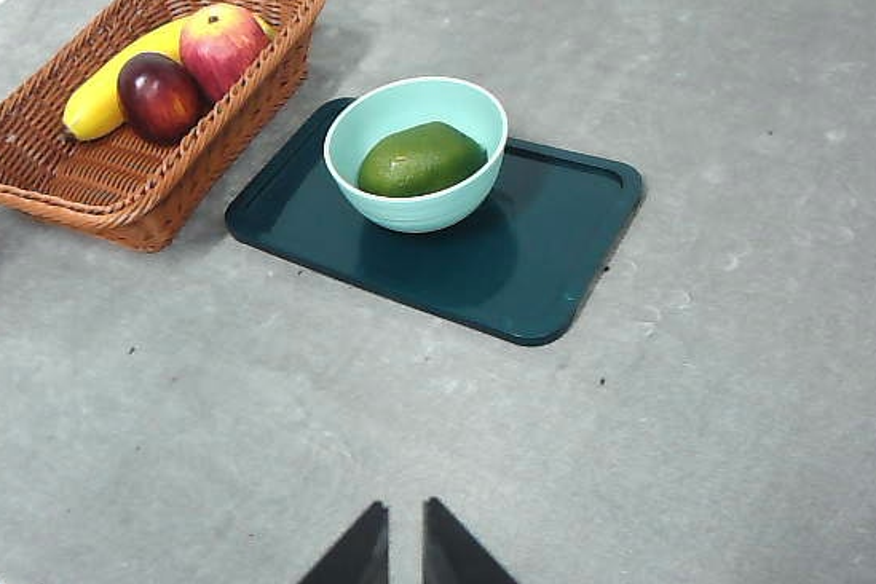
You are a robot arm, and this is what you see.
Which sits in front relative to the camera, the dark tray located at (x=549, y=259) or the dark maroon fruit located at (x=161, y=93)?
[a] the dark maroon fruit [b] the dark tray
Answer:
[b] the dark tray
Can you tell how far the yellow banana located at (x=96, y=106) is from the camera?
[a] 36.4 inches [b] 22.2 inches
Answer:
[b] 22.2 inches
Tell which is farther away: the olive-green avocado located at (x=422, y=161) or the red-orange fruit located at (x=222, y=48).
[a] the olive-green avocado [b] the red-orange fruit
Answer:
[b] the red-orange fruit
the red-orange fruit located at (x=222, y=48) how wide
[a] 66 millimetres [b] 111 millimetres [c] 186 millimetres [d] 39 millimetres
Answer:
[a] 66 millimetres
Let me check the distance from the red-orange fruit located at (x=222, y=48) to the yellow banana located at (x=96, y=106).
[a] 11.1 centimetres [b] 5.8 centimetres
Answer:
[a] 11.1 centimetres
